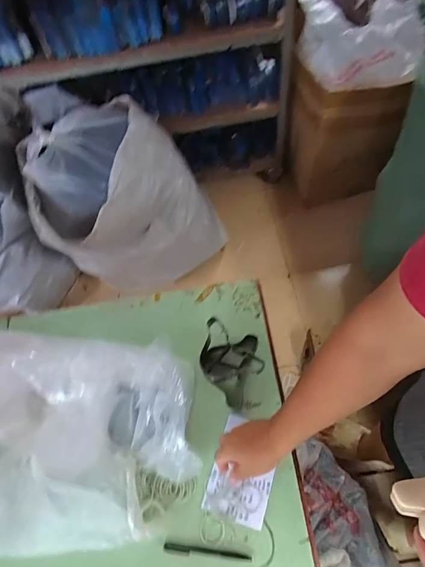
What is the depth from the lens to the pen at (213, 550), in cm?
56.1
